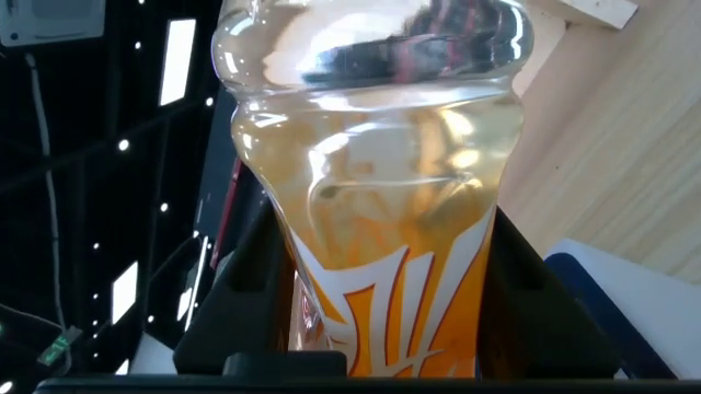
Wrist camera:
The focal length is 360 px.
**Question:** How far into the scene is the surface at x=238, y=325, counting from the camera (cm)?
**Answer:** 7.3

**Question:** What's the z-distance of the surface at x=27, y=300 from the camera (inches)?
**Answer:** 106.7

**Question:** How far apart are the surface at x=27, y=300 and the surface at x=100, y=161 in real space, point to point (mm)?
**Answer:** 1176

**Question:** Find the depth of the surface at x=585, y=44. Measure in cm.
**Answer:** 32.7

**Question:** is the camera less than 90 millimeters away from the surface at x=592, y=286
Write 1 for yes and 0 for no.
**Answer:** 0

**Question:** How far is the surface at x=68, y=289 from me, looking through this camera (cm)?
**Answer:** 295.8

